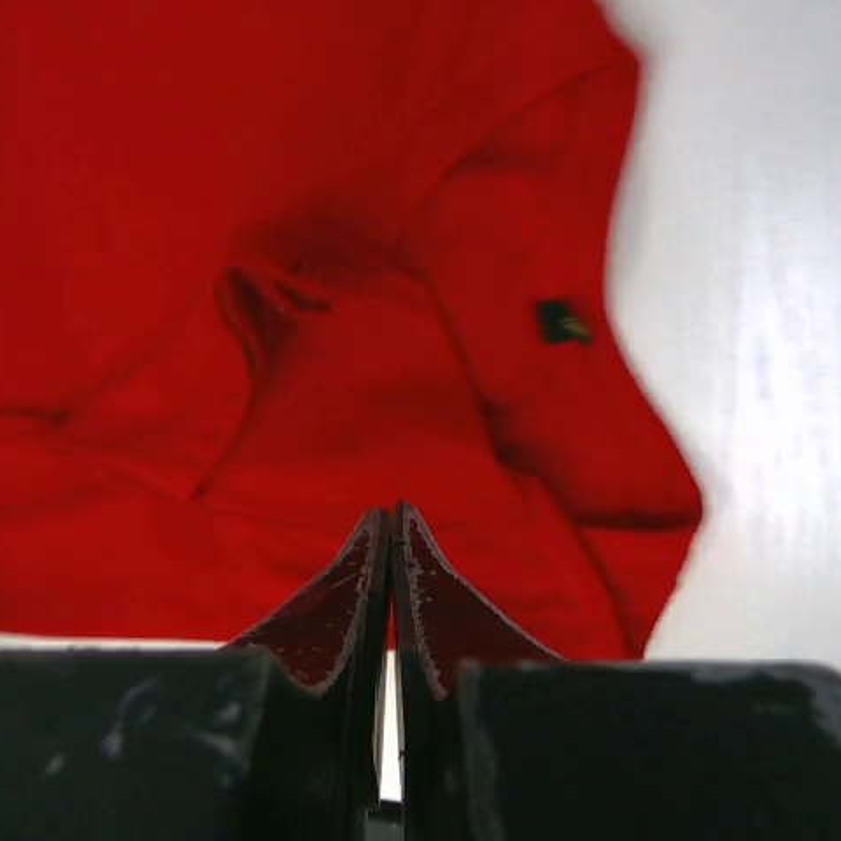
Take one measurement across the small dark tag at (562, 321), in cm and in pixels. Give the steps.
Physical span: about 1.4 cm
Opposite edges: (538, 321), (584, 321)
Span in pixels = 584 - 538 = 46 px
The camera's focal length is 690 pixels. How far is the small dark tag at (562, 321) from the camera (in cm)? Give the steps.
Distance from the camera = focal length * physical span / span in pixels = 690 * 1.4 / 46 = 21.0 cm
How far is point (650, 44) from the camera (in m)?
0.197
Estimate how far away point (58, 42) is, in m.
0.240
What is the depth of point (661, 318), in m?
0.218
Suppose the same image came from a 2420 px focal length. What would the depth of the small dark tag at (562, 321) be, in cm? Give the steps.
Distance from the camera = focal length * physical span / span in pixels = 2420 * 1.4 / 46 = 73.7 cm
